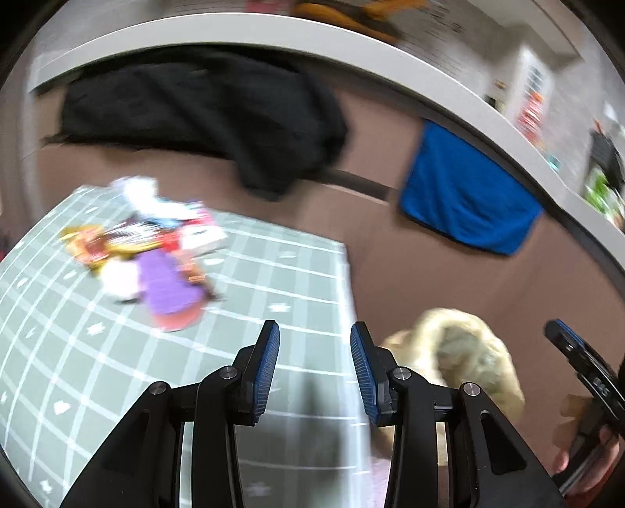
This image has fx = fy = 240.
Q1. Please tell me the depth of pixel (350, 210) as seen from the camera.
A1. 38.6 cm

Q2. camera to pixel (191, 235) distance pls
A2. 28.6 cm

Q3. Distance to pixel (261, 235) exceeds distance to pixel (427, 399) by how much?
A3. 30.2 cm

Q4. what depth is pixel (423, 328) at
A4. 30.8 cm

